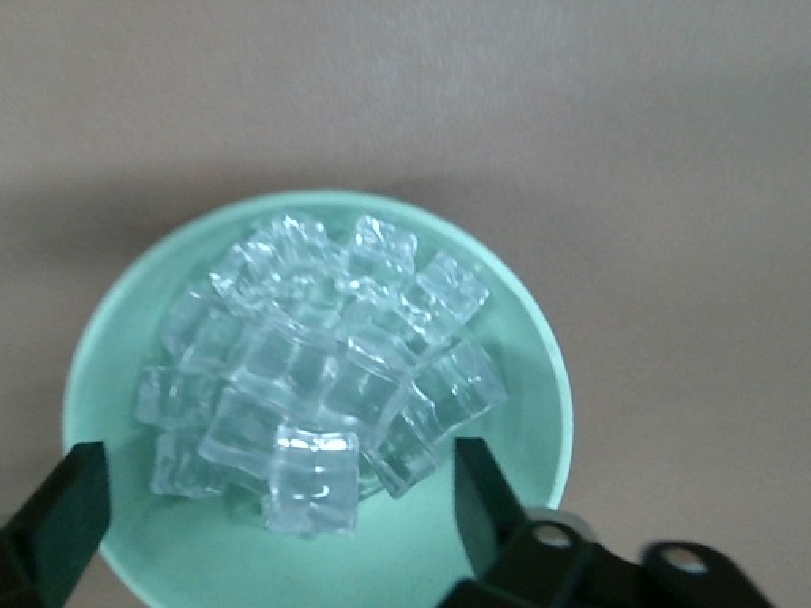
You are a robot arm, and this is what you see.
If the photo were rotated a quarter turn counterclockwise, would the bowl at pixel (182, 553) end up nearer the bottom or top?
bottom
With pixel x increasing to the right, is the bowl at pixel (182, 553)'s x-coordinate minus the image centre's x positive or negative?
negative
